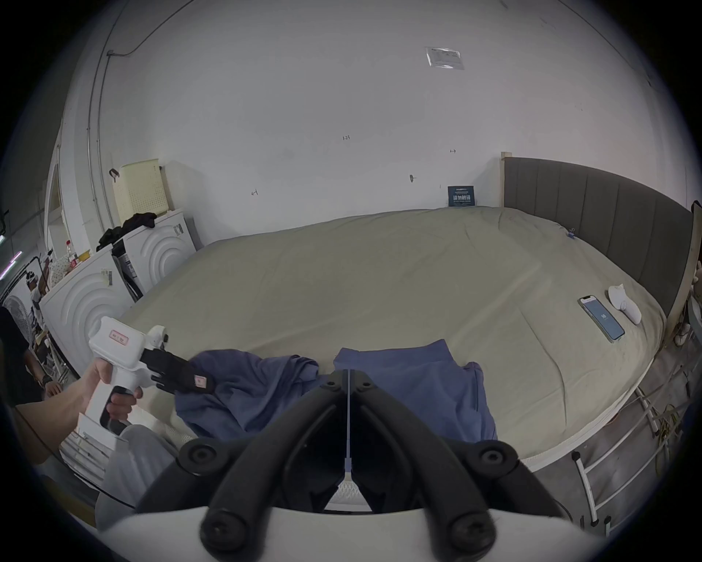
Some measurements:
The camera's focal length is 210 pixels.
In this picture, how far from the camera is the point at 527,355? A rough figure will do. roughly 0.24 m
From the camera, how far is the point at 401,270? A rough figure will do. roughly 0.51 m
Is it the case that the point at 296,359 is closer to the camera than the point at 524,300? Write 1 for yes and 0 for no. 1
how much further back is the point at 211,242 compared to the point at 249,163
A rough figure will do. roughly 0.30 m
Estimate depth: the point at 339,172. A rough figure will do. roughly 1.10 m
